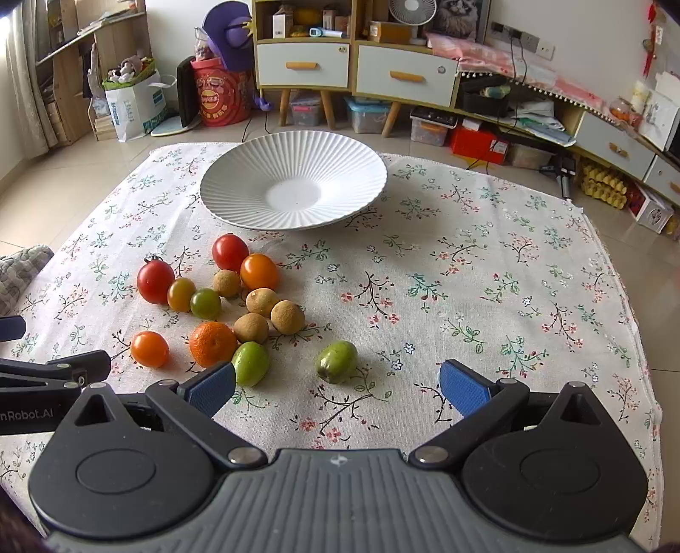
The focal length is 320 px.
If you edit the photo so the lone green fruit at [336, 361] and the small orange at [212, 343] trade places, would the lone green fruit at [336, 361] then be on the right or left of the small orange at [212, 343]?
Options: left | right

left

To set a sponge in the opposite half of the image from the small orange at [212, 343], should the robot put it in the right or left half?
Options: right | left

right

